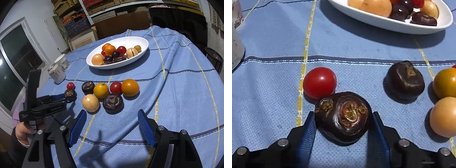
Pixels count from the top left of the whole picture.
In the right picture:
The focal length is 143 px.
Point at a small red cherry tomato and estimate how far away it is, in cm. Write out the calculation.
Location: (320, 82)
Edges: (303, 89), (336, 76)
Size in pixels = √((336 − 303)² + (89 − 76)²) = 35 px
Physical size ≈ 3.2 cm
Depth = focal length × physical size / size in pixels = 143 × 3.2 / 35 = 13.1 cm
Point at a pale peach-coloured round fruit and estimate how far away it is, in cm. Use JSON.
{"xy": [449, 116], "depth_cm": 9.7}
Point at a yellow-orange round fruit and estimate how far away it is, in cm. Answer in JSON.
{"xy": [448, 82], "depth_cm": 11.6}
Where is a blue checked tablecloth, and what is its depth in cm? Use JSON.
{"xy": [264, 90], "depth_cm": 14.2}
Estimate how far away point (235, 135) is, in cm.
11.1
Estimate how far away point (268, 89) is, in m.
0.143
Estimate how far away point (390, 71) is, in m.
0.134
